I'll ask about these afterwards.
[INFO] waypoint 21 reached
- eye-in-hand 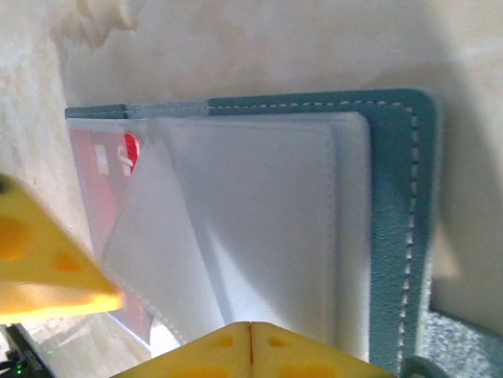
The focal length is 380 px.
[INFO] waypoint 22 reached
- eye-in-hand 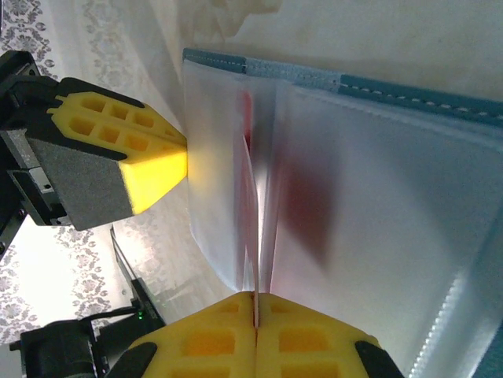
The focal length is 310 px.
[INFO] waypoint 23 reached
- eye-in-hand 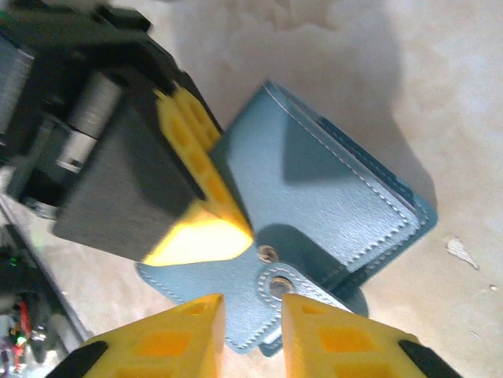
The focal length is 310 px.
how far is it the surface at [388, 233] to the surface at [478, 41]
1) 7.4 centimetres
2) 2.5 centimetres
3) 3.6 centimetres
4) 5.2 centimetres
1) 7.4 centimetres
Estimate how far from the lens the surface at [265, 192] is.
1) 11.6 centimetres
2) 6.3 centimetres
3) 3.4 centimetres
1) 11.6 centimetres
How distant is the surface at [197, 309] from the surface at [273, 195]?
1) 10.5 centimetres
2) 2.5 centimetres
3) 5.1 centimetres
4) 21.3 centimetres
3) 5.1 centimetres
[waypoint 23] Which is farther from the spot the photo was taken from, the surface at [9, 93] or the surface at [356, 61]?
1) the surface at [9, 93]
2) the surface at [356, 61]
2) the surface at [356, 61]
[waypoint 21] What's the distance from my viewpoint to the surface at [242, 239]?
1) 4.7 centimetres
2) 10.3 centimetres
2) 10.3 centimetres
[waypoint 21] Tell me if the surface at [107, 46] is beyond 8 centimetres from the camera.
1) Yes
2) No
1) Yes
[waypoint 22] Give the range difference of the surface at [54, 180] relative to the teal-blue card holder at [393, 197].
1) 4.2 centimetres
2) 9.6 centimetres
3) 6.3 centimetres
3) 6.3 centimetres
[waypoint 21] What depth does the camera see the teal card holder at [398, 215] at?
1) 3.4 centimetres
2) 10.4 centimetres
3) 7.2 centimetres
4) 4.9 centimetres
3) 7.2 centimetres
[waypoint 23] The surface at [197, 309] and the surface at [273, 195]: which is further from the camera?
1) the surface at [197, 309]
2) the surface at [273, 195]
2) the surface at [273, 195]
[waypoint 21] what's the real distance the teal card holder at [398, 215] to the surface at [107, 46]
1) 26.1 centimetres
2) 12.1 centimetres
2) 12.1 centimetres
